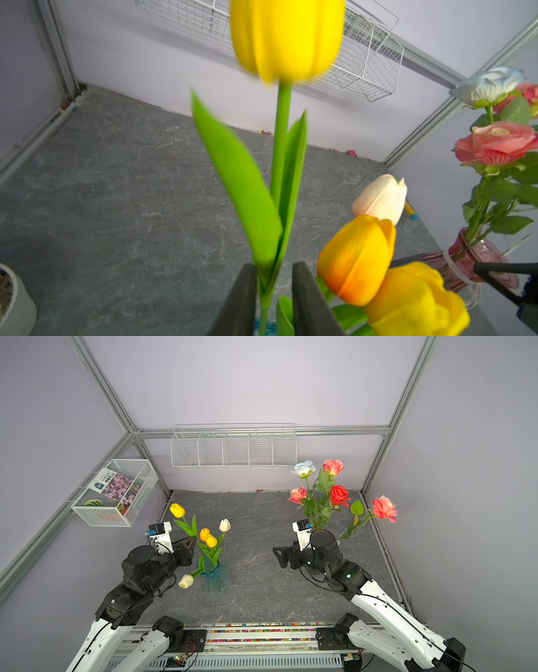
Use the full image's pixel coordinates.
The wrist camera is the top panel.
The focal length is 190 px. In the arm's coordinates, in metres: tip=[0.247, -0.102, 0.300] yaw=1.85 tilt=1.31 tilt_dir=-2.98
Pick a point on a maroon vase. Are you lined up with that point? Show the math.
Maroon vase: at (476, 255)
Going straight down, the gripper lands at: (271, 272)
Gap right in the image ~ 0.404 m
Gap up in the image ~ 0.099 m
Image right, in the arm's axes = (cos(yaw), sin(yaw)) = (cos(1.85), sin(1.85)) = (-0.276, 0.961)
Image up, in the arm's axes = (-sin(yaw), cos(yaw)) = (-0.961, -0.276)
Move = gap right * image right + gap up * image up = 0.404 * (-0.276, 0.961) + 0.099 * (-0.961, -0.276) = (-0.207, 0.361) m
Target = tip + move = (0.247, -0.102) + (-0.207, 0.361) = (0.040, 0.259) m
Distance to move = sqrt((-0.207)**2 + 0.361**2) = 0.416 m
Lined up (within 0.02 m)? 0.416 >= 0.02, so no
